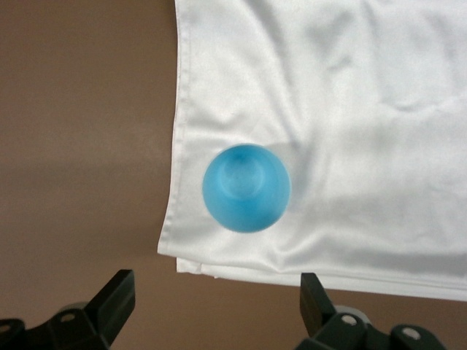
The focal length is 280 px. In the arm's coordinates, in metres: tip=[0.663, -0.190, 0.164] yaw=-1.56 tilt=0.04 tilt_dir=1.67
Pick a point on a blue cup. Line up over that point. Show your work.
Blue cup: pixel (246, 181)
Spot straight below the gripper: (233, 219)
Error right in the image ≈ 0.017 m
Error up in the image ≈ 0.052 m
Image right, in the arm's axes = (cos(yaw), sin(yaw)) = (cos(-1.56), sin(-1.56)) = (0.011, -1.000)
Image up, in the arm's axes = (-sin(yaw), cos(yaw)) = (1.000, 0.011)
Move = error right · image right + error up · image up = 0.017 · (0.011, -1.000) + 0.052 · (1.000, 0.011) = (0.052, -0.016) m
Target = tip + move = (0.663, -0.190) + (0.052, -0.016) = (0.715, -0.206) m
Distance to move = √(0.052² + (-0.016)²) = 0.054 m
Already lined up (within 0.02 m)? 0.054 ≥ 0.02, so no
